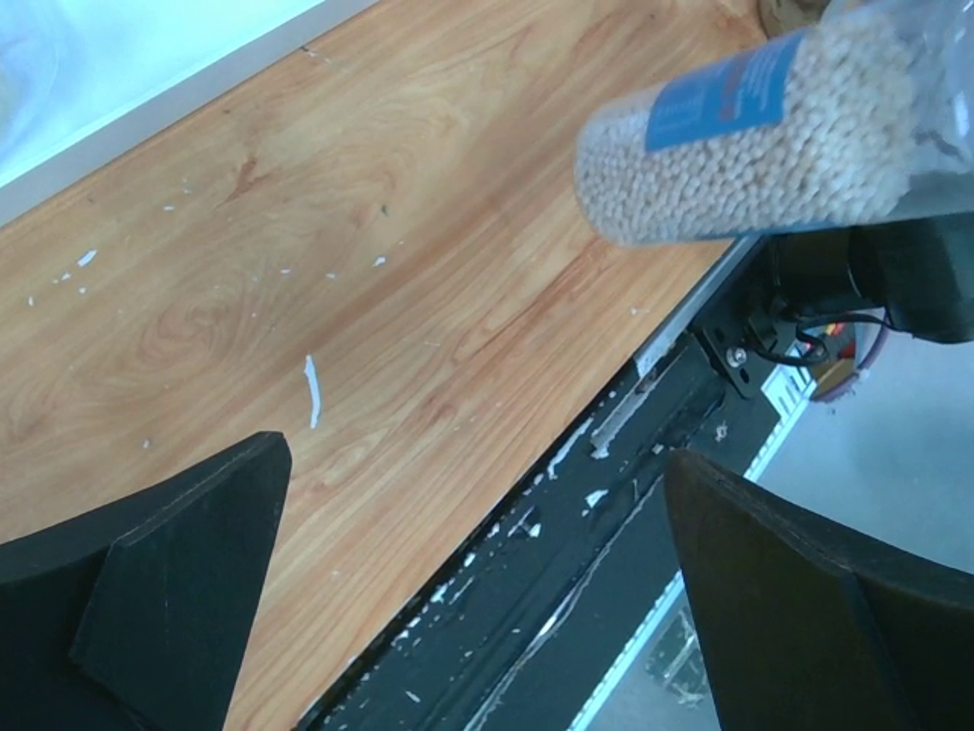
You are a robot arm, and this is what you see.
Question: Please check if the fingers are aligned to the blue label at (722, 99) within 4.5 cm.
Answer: No

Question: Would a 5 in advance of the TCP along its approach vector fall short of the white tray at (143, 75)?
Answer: Yes

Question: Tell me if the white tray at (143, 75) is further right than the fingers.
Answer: No

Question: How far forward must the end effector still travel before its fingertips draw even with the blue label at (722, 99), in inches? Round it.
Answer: 4 in

